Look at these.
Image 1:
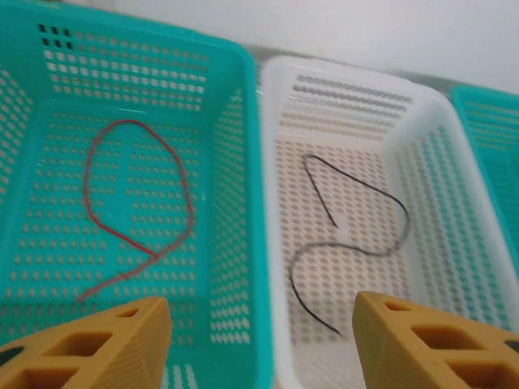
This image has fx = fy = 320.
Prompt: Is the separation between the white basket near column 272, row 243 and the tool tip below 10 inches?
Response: yes

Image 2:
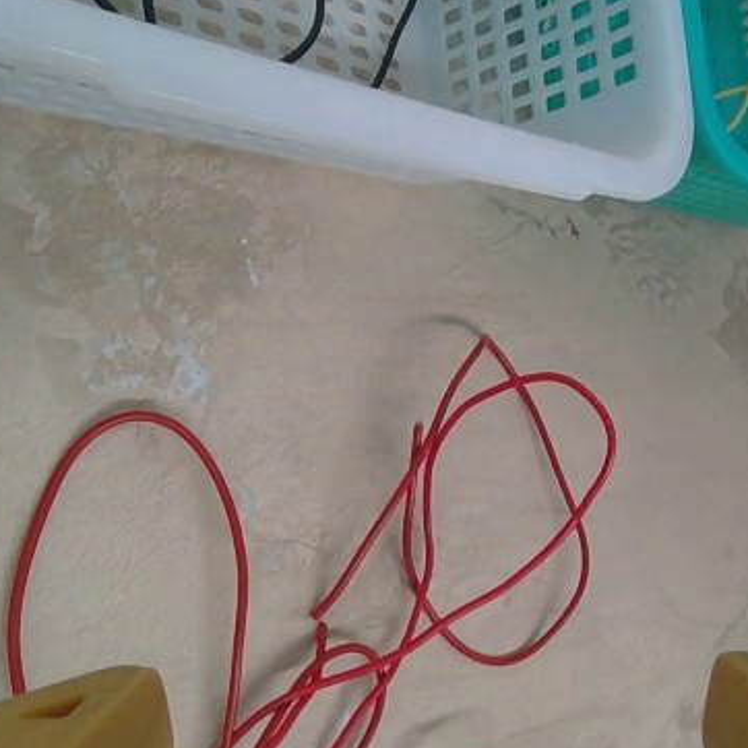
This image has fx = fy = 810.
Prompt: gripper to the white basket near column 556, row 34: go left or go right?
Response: right

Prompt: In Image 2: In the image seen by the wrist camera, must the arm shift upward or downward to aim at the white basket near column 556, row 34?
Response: up

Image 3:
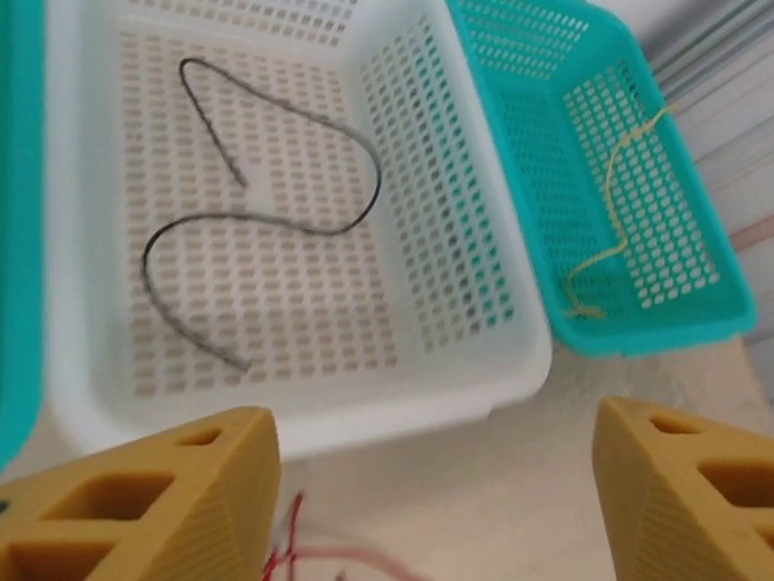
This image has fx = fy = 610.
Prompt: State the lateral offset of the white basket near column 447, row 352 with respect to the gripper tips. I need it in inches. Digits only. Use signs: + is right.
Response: +0.5

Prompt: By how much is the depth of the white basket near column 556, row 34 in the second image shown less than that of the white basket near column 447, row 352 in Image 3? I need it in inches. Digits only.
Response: 4.1

